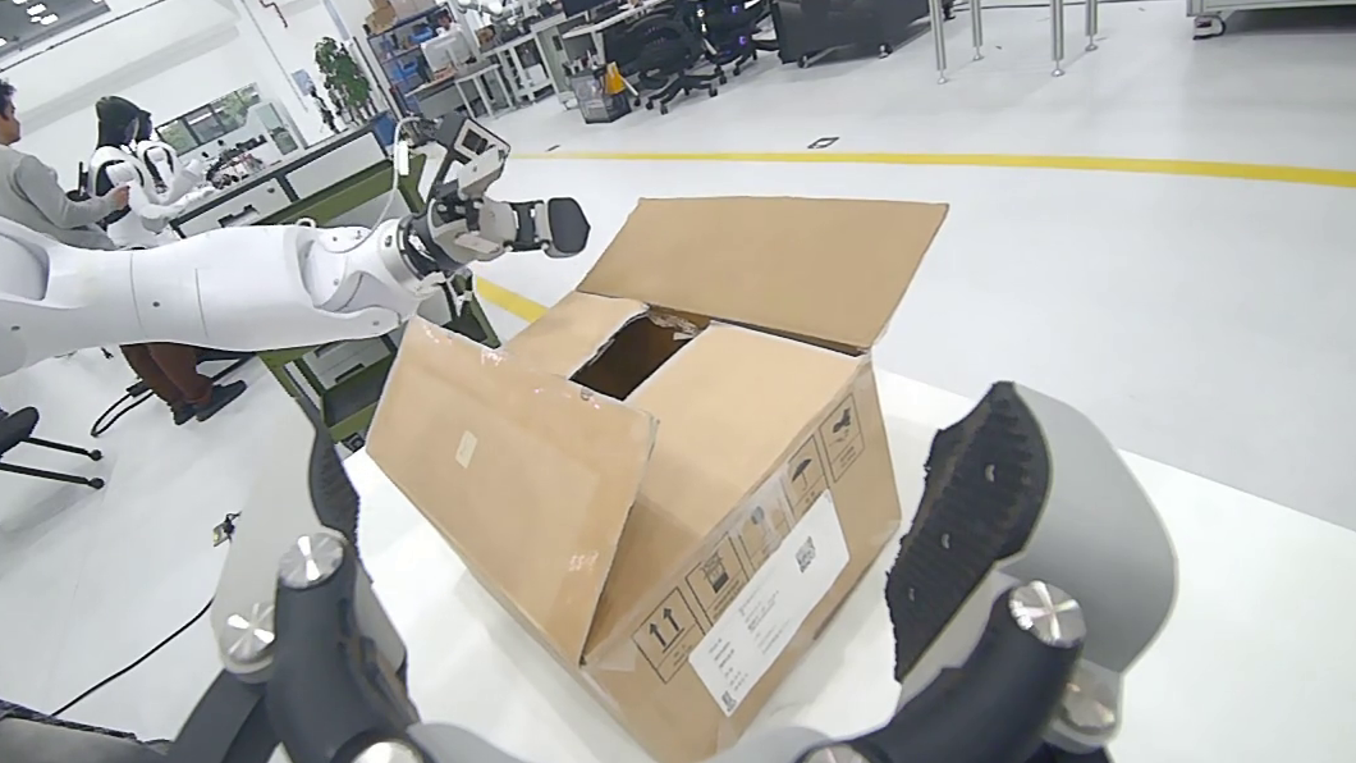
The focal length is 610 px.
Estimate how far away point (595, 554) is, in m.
0.279
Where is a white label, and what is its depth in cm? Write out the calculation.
Pixel: (768, 590)
Opposite edges: (707, 689), (840, 524)
Span in pixels = √((840 - 707)² + (689 - 524)²) = 212 px
Physical span ≈ 12.5 cm
Distance = focal length · physical span / span in pixels = 610 · 12.5 / 212 = 36.0 cm
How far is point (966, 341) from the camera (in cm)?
151.1
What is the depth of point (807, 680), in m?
0.384
